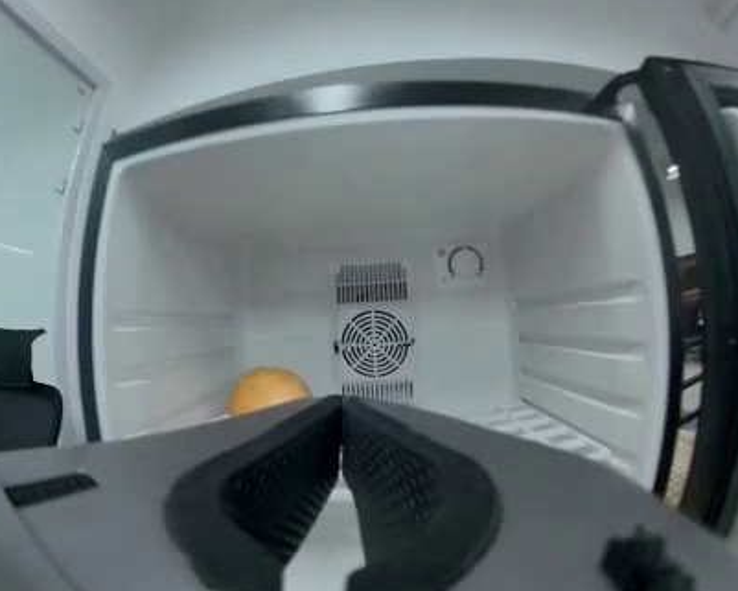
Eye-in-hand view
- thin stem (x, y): can't see any thin stem
